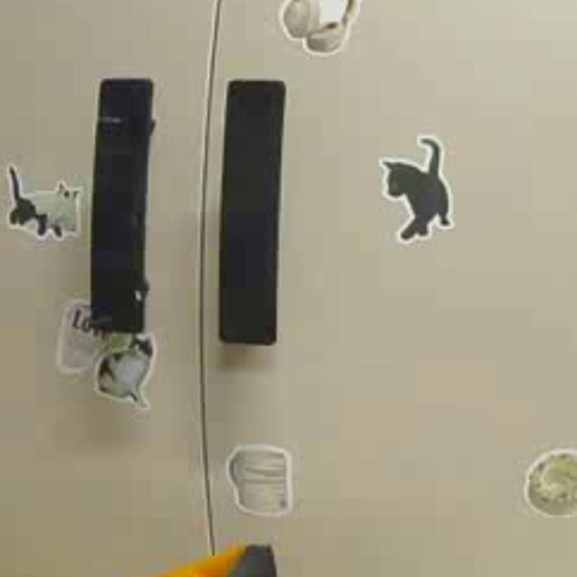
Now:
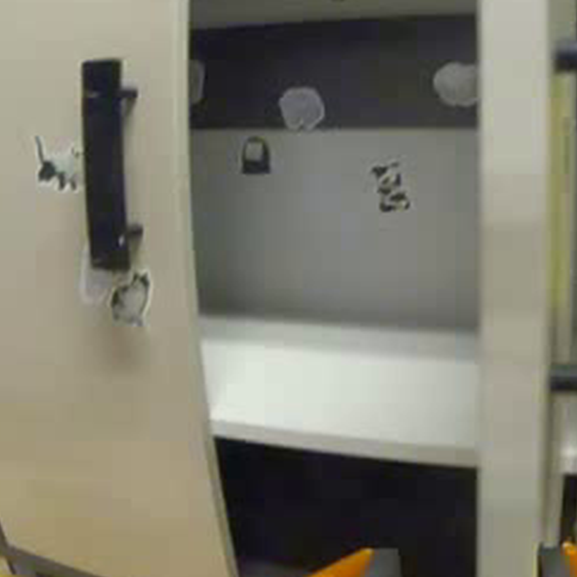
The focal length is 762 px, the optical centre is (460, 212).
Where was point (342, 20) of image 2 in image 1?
hidden
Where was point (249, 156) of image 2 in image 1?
hidden
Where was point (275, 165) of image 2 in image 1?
hidden
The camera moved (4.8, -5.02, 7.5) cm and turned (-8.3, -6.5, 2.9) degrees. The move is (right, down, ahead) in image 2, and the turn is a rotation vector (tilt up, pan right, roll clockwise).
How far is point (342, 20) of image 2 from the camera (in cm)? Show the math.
In image 1: hidden, so can't triangulate
Depth ≈ 70.5 cm
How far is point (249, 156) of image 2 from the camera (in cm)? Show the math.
In image 1: hidden, so can't triangulate
Depth ≈ 74.4 cm
